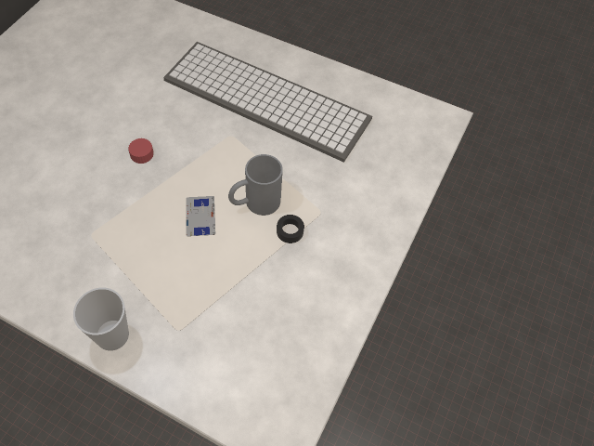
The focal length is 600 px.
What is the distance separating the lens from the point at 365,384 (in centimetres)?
176.9

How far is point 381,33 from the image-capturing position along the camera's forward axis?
8.386 feet

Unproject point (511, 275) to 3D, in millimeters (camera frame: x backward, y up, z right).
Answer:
(-1987, -168, 688)

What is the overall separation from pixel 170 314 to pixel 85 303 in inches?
5.80

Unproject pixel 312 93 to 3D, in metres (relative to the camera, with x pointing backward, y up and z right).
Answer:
(-1.275, 0.273, 0.032)

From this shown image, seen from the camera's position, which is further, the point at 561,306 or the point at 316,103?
the point at 561,306

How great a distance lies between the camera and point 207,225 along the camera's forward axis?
3.635 feet

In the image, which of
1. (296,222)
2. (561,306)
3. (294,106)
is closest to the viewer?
(296,222)

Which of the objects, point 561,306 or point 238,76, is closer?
point 238,76

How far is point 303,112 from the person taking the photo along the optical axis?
124.5 centimetres

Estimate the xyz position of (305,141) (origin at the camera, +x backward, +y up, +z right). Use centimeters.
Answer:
(-121.1, 16.3, 1.7)

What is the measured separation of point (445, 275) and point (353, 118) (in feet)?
2.948

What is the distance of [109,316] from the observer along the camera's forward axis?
3.235ft

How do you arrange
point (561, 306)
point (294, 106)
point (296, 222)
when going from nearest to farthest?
point (296, 222) < point (294, 106) < point (561, 306)

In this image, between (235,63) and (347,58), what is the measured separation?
1252 mm

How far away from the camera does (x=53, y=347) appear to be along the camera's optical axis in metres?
0.981

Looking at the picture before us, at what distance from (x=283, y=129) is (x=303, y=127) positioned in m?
0.042

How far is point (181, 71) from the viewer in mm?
1290

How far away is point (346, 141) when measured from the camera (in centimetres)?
121.1

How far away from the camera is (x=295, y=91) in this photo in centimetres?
127.5

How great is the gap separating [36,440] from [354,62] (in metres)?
1.775

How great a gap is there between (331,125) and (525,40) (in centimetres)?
170.2
